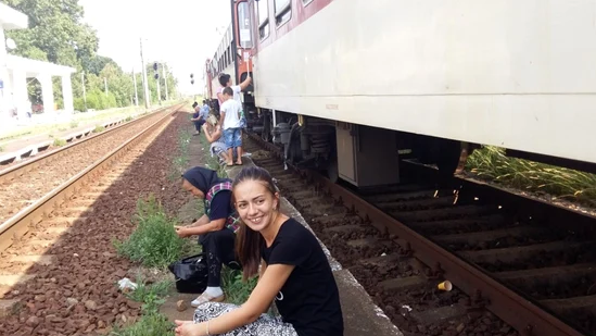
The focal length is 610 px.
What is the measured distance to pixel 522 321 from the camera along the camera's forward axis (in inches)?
126

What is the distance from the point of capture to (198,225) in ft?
14.4

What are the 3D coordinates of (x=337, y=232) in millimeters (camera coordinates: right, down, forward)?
(356, 582, 5503)

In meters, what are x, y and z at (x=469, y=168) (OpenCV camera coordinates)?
(2.39, 0.00, 8.43)

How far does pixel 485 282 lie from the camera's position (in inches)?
141

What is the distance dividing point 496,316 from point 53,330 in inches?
113

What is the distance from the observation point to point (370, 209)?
565cm

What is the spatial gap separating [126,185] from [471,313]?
7.63 m

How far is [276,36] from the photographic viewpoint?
749 cm

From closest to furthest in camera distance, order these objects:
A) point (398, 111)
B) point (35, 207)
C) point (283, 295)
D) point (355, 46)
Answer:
point (283, 295)
point (398, 111)
point (355, 46)
point (35, 207)

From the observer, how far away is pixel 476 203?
5.89 meters

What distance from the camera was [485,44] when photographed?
2.46m

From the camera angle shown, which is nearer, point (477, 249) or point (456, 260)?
point (456, 260)

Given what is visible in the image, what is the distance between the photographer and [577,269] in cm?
389

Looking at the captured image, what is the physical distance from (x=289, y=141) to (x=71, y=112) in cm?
4334

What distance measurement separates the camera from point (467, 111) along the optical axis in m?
2.59

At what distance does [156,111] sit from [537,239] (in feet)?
158

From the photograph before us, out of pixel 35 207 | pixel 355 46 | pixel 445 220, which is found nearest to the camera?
pixel 355 46

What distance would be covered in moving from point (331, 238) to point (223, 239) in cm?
137

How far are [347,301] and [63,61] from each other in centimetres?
7316

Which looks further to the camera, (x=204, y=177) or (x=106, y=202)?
(x=106, y=202)

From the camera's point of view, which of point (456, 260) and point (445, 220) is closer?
point (456, 260)

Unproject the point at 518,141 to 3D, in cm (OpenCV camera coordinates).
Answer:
(81, -10, 222)
